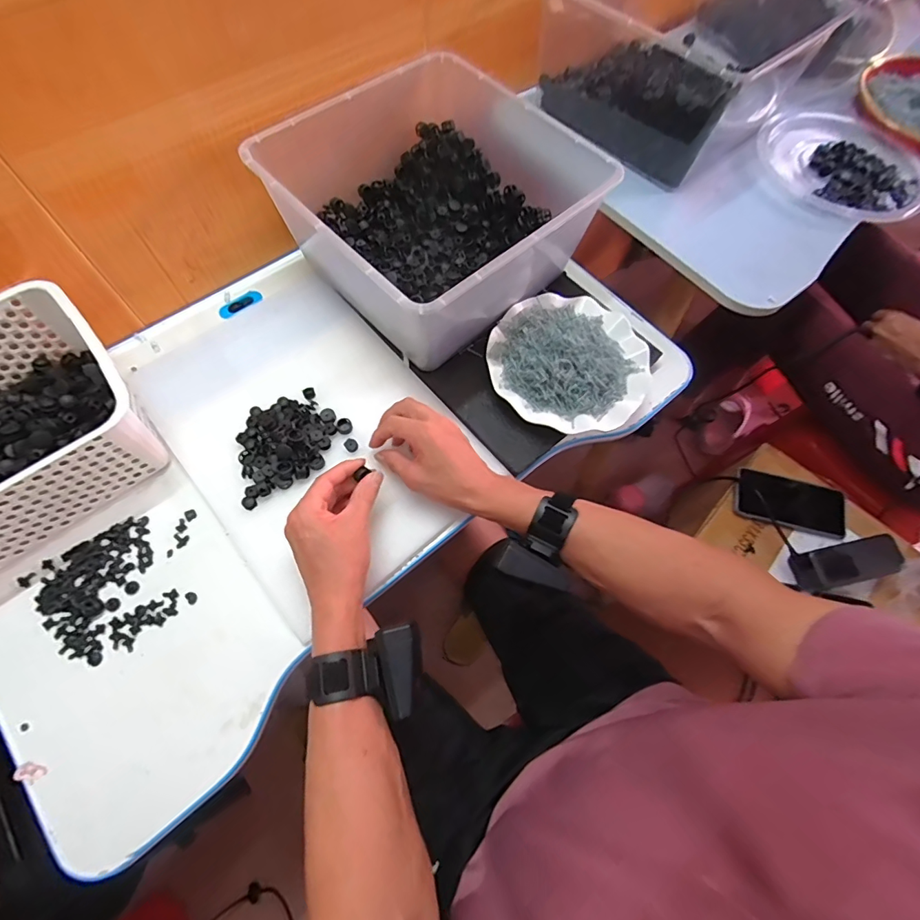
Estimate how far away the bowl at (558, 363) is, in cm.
54.5
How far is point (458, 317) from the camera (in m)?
0.482
